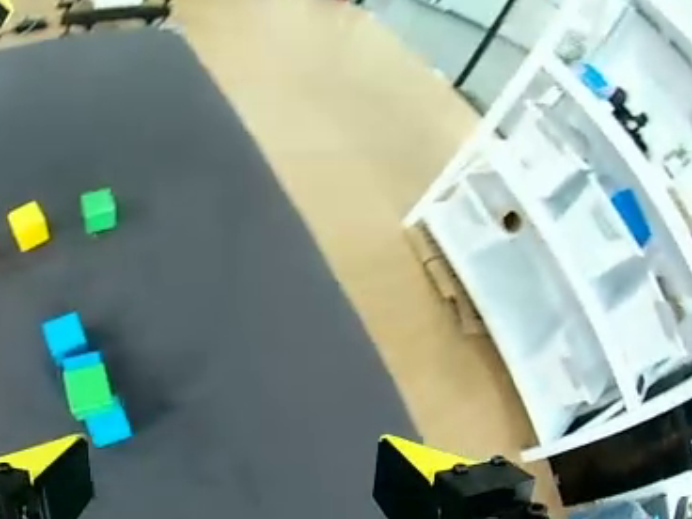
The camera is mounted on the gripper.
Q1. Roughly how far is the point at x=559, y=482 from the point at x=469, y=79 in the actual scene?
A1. Around 2.84 m.

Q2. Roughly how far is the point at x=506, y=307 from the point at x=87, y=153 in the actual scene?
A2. Around 1.45 m.

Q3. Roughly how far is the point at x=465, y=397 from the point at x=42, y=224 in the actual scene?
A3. Around 1.39 m.

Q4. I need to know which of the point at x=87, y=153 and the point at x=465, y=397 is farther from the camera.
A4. I think the point at x=465, y=397.

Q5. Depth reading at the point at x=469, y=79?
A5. Approximately 2.93 m.

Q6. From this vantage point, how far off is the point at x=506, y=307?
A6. That's 1.46 m.

